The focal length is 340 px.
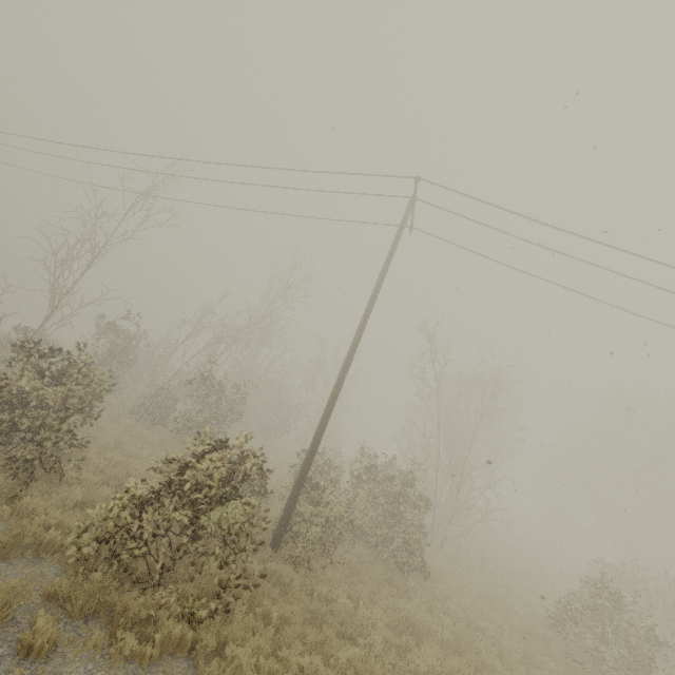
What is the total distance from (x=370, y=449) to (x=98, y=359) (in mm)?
22503

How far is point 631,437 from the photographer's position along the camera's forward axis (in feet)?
93.8

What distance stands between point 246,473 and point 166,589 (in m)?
2.50

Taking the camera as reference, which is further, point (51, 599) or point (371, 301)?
point (371, 301)

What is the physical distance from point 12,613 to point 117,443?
980 centimetres

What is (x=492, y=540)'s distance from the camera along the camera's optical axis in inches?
958

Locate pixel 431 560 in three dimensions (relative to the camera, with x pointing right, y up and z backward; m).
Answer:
(3.98, -9.40, -14.22)

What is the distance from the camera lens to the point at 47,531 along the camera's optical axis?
22.6 ft

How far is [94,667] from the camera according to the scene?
4.57m

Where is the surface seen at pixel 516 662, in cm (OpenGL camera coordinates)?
(470, -855, -887)

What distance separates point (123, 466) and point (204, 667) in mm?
8311

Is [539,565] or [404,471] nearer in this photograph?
[404,471]

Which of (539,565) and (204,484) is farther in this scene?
(539,565)

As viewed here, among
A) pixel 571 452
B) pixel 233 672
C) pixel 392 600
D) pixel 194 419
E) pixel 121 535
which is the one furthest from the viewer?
pixel 571 452

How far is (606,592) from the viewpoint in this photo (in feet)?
34.2

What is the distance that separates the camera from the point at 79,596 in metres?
5.14

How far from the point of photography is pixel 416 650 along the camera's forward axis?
727 cm

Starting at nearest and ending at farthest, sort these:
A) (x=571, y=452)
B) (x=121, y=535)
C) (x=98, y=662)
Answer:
1. (x=98, y=662)
2. (x=121, y=535)
3. (x=571, y=452)

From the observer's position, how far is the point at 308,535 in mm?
9039

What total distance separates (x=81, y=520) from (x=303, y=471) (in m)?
5.18

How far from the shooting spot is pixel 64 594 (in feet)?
16.5

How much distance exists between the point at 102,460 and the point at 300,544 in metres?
6.83

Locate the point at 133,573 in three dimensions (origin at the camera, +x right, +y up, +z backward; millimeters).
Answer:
(-4084, -4717, -6754)
